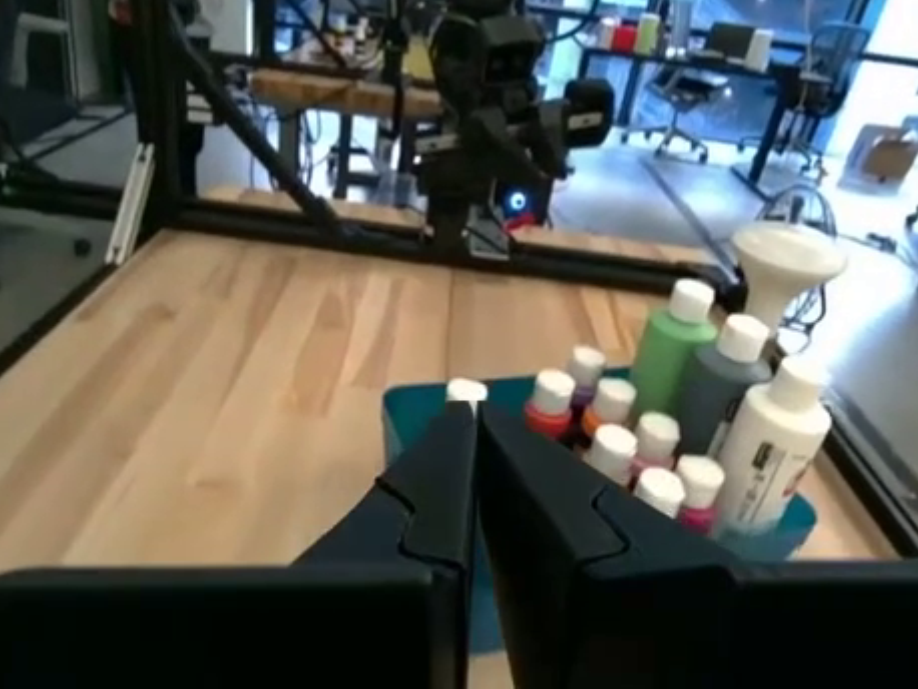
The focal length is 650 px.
- point-to-point distance the small white bottle at (x=666, y=481)–the big green bottle at (x=680, y=329): 13.0 centimeters
- the tall white bottle at (x=782, y=419) max extent: 11.6 centimeters
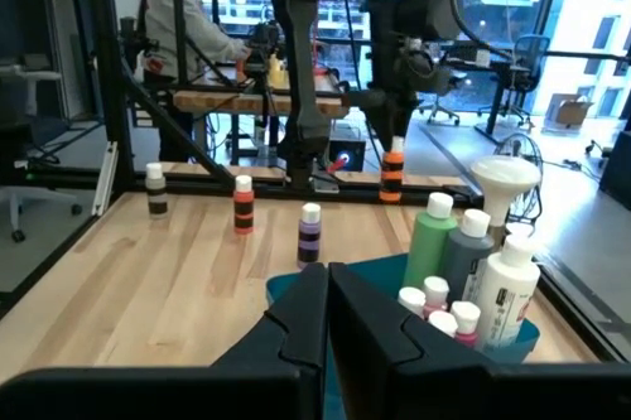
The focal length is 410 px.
- point-to-point distance the big green bottle at (x=437, y=222)–the tall white bottle at (x=513, y=273): 10.9 centimeters
